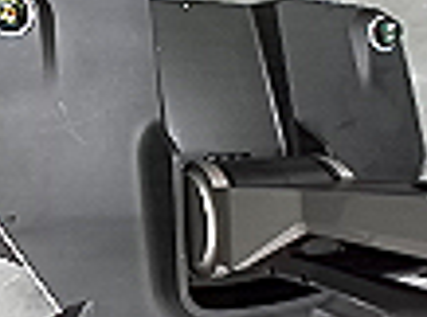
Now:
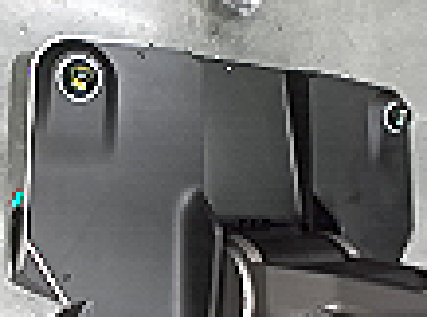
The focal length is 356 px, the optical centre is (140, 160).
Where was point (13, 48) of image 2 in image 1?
out of view
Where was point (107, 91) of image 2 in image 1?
[41, 24]
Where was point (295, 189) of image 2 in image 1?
[276, 122]
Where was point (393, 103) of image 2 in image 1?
[377, 19]
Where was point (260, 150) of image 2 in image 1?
[231, 84]
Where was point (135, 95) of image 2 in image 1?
[75, 28]
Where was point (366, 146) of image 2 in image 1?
[353, 70]
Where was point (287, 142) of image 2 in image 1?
[262, 75]
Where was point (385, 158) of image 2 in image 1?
[379, 80]
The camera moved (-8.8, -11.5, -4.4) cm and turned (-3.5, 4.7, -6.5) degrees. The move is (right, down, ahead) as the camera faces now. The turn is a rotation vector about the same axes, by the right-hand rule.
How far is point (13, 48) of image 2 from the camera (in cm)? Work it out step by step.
Match in image 1: out of view, so can't triangulate
Depth by eye: about 68.7 cm
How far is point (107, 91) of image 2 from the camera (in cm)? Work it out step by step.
Match in image 1: (41, 24)
Lens distortion: small
Corrected for the turn = (41, 24) rotated by (3.5, -4.7, 6.5) degrees = (24, -18)
Shift in y = -18 - 91 = -109 px
Pixels from centre = -18 - 160 = -178 px
Depth = (focal length * move down - pixels from centre * move ahead) / shift = (356 * (-11.5) - (-178) * (-4.4)) / (-109) = (-4094 - 783.2) / (-109) = -4877.2 / (-109) = 44.7 cm
